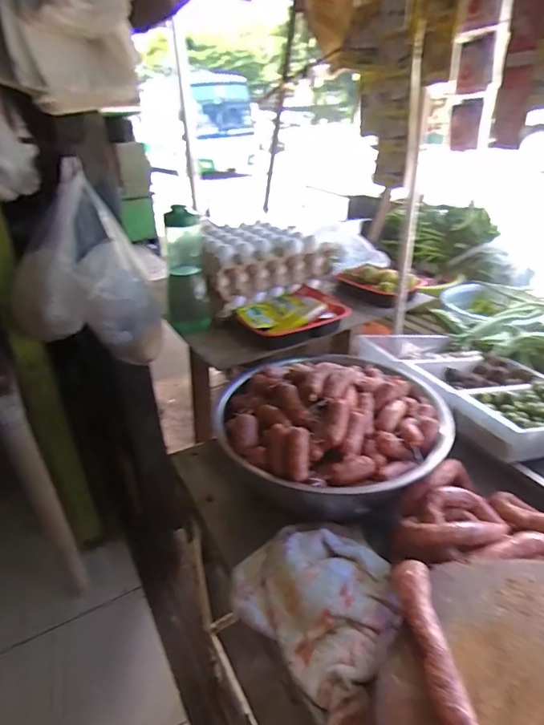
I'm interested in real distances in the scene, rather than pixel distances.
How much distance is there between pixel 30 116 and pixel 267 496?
34.96 inches

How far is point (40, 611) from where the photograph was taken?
1261 millimetres

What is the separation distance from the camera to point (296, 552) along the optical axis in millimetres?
600

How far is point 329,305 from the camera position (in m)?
0.91

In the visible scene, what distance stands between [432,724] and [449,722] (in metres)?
0.02

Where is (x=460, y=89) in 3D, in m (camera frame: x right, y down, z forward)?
(0.296, -0.428, 0.705)

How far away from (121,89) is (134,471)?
1.05 metres

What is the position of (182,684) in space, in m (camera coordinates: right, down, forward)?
(-0.215, 0.774, 1.079)

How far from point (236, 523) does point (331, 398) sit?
0.35 metres

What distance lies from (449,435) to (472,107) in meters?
0.51

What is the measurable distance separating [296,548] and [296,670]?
0.460 feet

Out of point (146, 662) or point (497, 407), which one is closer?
point (497, 407)

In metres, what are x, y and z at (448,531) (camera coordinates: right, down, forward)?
(0.222, 0.213, 0.566)

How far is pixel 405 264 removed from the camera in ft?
3.09

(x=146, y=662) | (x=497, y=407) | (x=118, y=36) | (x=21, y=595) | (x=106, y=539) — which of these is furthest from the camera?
(x=106, y=539)

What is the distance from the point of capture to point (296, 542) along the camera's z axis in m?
0.61

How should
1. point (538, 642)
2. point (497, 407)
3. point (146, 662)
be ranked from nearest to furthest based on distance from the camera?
point (538, 642) < point (497, 407) < point (146, 662)

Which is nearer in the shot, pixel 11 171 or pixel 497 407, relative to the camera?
pixel 497 407

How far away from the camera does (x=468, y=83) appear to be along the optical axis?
692 mm

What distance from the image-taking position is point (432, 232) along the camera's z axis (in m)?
1.43

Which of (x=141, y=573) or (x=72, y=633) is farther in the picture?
(x=141, y=573)

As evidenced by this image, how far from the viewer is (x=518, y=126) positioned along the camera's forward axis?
65.8 cm

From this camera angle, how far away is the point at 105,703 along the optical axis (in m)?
1.09
